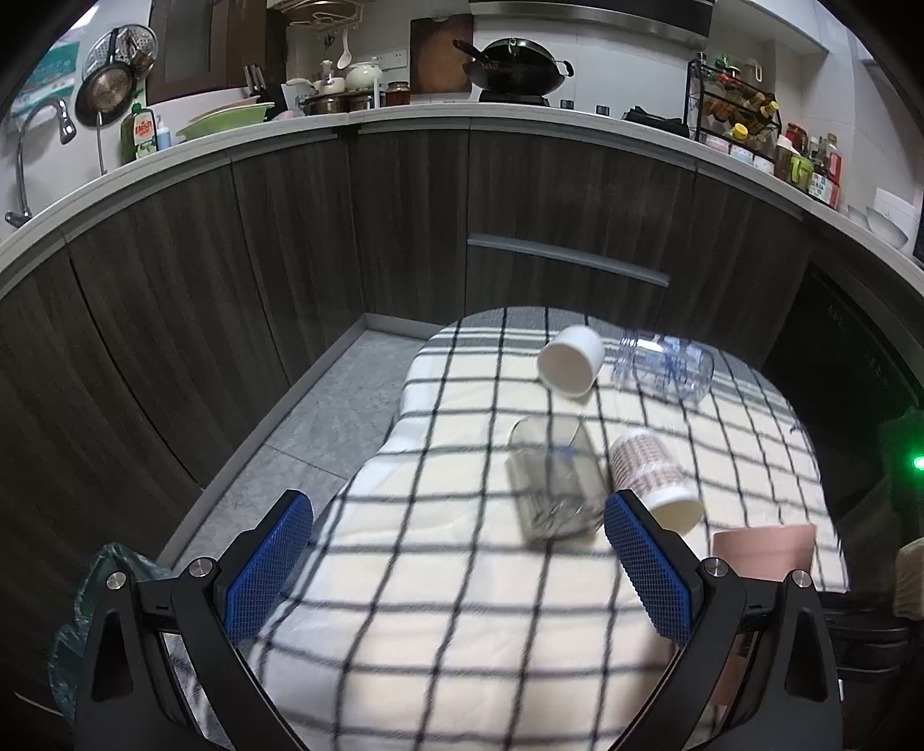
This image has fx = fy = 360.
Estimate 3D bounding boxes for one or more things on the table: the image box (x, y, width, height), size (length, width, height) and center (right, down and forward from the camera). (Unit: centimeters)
1. clear glass cup: [507, 415, 101, 127], [9.8, 6.0, 5.8], [7.4, 8.2, 27.8] cm

